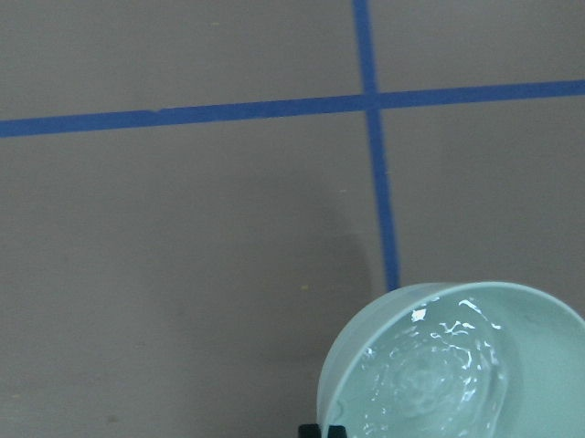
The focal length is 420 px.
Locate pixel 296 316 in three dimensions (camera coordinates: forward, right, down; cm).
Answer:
(27.5, 0.3, 6.2)

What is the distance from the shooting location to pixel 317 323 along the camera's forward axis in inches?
10.90

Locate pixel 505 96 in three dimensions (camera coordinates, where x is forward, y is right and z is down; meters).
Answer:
(0.277, 0.139, -0.082)

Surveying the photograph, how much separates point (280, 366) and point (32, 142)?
209mm

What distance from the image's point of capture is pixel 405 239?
0.278m

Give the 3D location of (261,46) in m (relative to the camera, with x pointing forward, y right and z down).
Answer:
(0.264, -0.019, -0.109)

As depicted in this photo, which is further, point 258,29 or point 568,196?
point 568,196

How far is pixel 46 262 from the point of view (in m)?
0.264

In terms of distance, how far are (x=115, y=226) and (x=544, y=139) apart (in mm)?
284

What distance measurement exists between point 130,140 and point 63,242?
0.076 m

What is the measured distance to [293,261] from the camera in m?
0.273

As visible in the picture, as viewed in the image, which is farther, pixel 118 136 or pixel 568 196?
pixel 568 196

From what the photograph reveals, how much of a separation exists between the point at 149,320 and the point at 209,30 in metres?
0.186

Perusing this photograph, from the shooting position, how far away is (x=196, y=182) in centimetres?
26.7

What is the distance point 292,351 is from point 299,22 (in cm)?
21.0

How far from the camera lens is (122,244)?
0.267 m

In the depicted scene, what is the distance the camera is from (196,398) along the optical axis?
0.899 feet

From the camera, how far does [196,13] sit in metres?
0.261

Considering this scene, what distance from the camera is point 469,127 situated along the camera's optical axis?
276 millimetres

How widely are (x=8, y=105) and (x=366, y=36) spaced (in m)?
0.224
